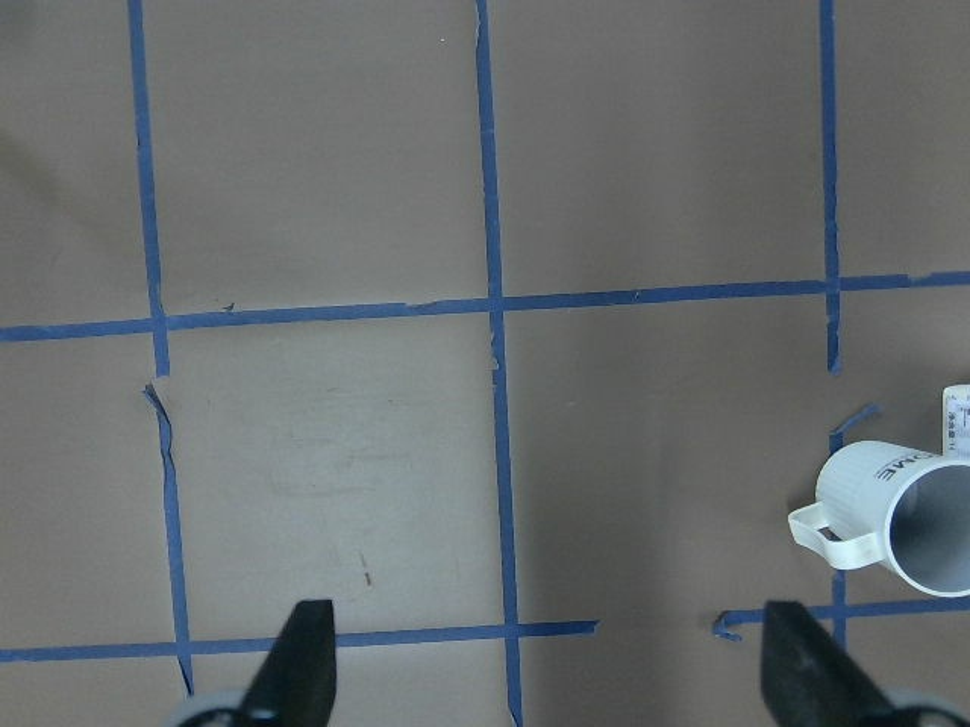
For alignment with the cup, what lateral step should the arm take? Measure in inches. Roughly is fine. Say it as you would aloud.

Right by eleven inches

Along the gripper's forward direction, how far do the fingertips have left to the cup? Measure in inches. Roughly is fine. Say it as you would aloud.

Thirteen inches

